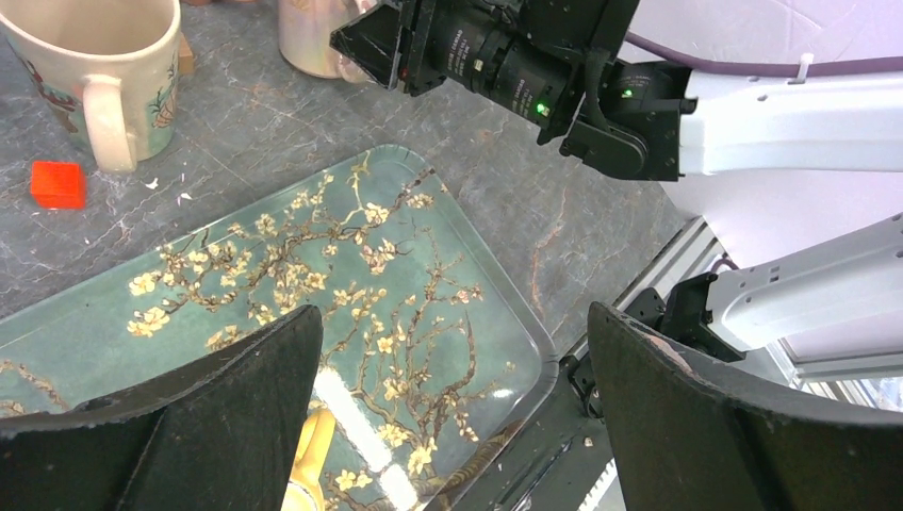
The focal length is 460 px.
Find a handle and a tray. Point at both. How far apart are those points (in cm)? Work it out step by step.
Handle: pixel (104, 119), depth ≈ 25.7 cm
Tray: pixel (359, 244), depth ≈ 43.5 cm
Gap across the image ≈ 12.5 cm
Depth gap = 43.5 - 25.7 = 17.8 cm
Straight-line distance = √(gap across the image² + depth gap²) = √(12.5² + 17.8²) = 21.8 cm
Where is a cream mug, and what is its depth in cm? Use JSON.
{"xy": [127, 64], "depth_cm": 26.4}
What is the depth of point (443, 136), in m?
0.533
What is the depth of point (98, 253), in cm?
33.9
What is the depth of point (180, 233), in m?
0.370
